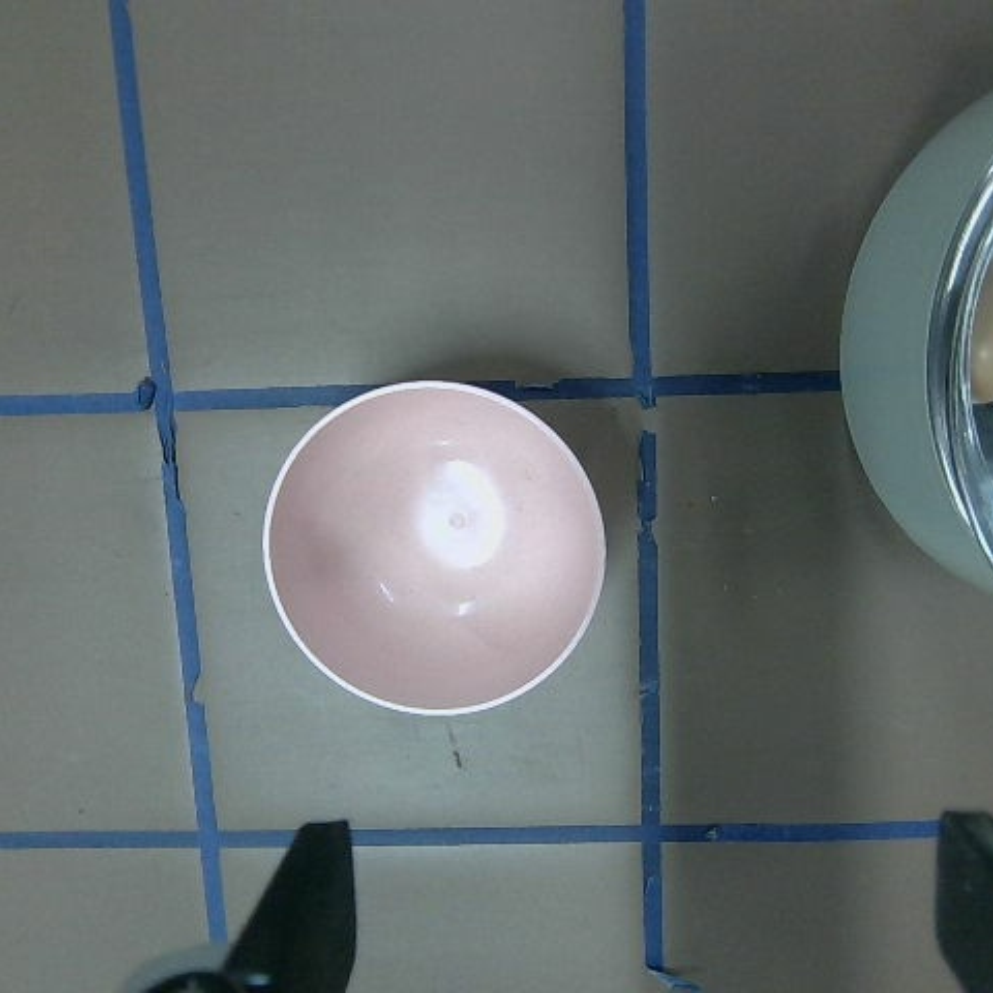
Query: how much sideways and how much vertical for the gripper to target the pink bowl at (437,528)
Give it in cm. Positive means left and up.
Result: (7.5, 1.0)
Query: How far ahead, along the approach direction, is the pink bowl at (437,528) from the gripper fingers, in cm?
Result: 31.5
